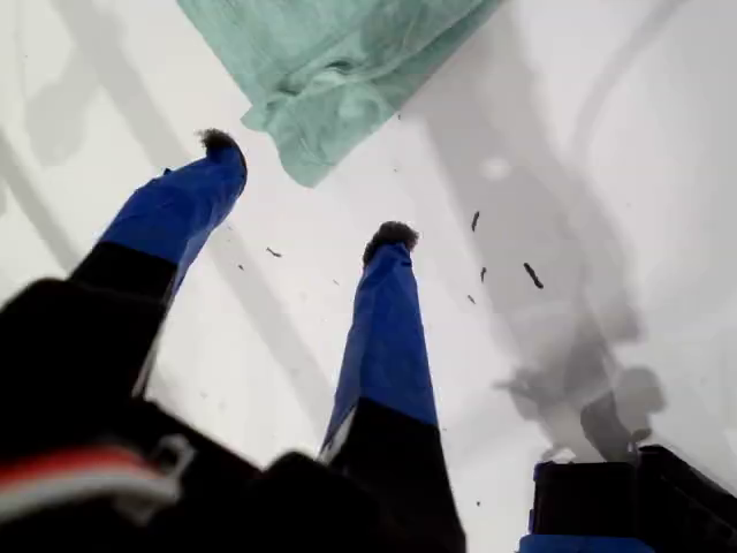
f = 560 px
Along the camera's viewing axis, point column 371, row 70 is 27.1 cm out.
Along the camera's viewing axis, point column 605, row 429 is 30.0 cm out.
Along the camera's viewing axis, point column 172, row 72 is 32.0 cm out.
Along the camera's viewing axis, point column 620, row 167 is 24.7 cm out.
